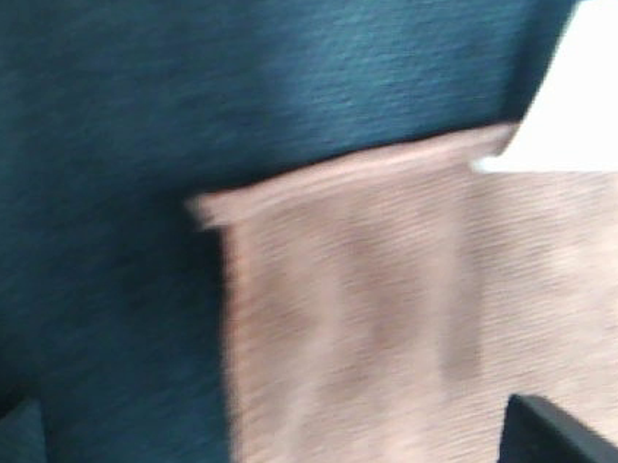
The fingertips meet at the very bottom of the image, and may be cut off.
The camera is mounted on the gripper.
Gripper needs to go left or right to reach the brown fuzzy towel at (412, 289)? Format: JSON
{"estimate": "right"}
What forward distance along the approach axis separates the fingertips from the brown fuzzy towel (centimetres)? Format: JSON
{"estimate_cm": 1.5}
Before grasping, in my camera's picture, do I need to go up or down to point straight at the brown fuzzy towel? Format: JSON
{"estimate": "up"}
